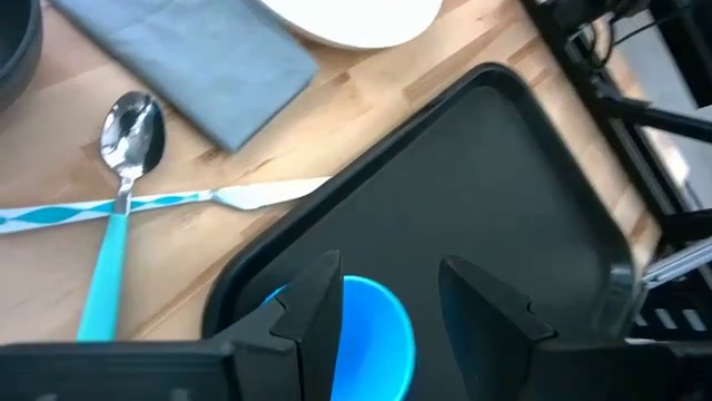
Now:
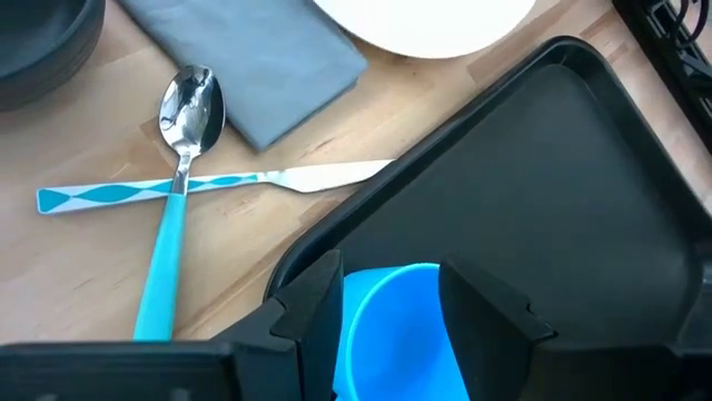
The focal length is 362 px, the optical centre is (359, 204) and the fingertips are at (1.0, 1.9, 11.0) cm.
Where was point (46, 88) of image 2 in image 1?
out of view
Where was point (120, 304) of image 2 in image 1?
[59, 321]
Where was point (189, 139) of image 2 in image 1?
[131, 162]
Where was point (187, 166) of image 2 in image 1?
[129, 187]
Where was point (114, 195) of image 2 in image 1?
[54, 216]
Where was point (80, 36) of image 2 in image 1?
[24, 63]
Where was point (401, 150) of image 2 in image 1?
[339, 167]
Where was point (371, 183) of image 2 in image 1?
[310, 197]
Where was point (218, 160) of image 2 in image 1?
[160, 181]
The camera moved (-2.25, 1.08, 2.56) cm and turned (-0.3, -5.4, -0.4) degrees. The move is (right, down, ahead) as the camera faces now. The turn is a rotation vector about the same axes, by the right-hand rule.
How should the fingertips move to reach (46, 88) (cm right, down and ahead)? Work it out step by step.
In image 1: out of view, so can't triangulate
Estimated depth ≈ 18.0 cm
Right of the camera ≈ -15.8 cm
Down from the camera ≈ -5.8 cm
From the fingertips = (right, down, depth) − fingertips = (-15.8, -5.8, 18.0) − (1.0, 1.9, 11.0) = (-16.8, -7.7, 7.0) cm
Is that point where the fingertips would close? no
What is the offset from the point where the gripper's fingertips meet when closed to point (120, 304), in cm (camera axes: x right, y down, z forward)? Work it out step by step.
In image 1: (59, 321)
Lens distortion: small
With the camera's turn undone = (59, 321) rotated by (0.3, 5.4, 0.4) degrees = (112, 309)
Shift in x = 112 − 120 = -8 px, too small to triangulate
Estimated depth ≈ 20.8 cm
Right of the camera ≈ -13.9 cm
Down from the camera ≈ 5.8 cm
From the fingertips = (right, down, depth) − fingertips = (-13.9, 5.8, 20.8) − (1.0, 1.9, 11.0) = (-14.9, 3.9, 9.8) cm
Is that point where the fingertips would close? no
